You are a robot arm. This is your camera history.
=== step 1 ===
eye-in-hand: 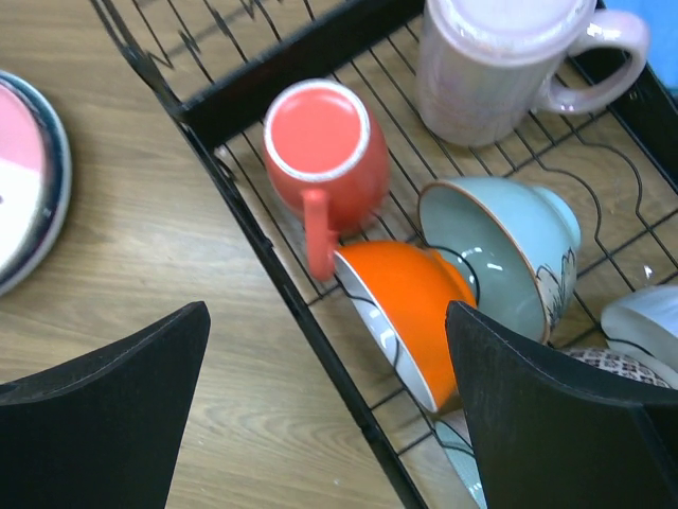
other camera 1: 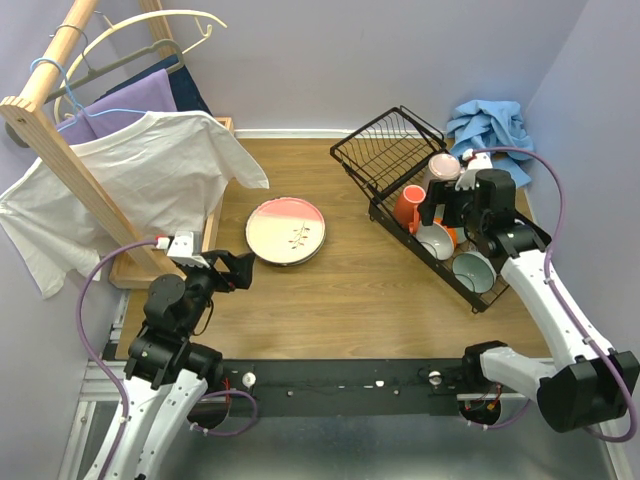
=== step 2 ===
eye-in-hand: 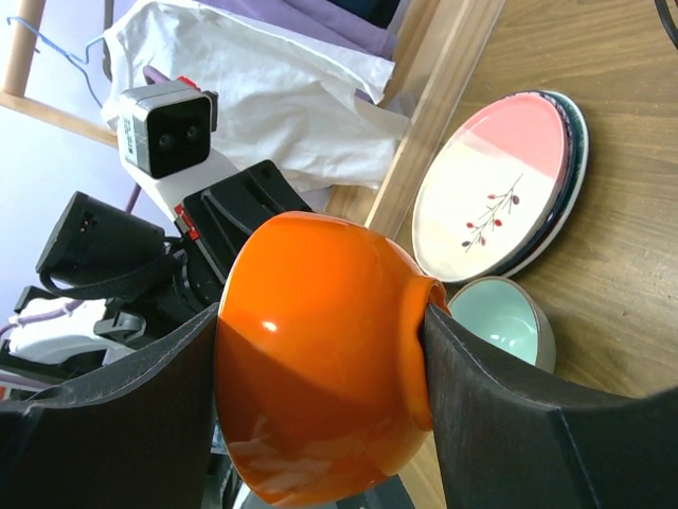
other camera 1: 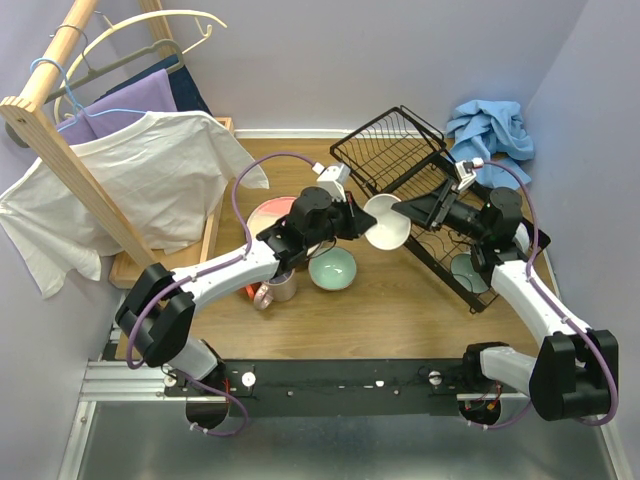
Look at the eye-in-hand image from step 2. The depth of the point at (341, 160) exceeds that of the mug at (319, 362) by 52.5 centimeters.
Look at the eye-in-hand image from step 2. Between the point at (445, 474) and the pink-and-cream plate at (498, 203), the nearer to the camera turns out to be the point at (445, 474).
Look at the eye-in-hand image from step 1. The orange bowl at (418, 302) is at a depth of 21.9 centimeters.
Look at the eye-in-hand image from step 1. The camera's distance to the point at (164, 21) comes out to 38.6 centimeters.
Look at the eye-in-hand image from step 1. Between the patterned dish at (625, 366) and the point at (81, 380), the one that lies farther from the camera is the patterned dish at (625, 366).
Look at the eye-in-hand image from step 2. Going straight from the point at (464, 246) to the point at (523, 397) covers 37.8 centimeters.
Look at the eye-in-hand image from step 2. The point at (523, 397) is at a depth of 6.5 centimeters.
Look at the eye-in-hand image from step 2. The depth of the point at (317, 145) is 62.5 centimeters.
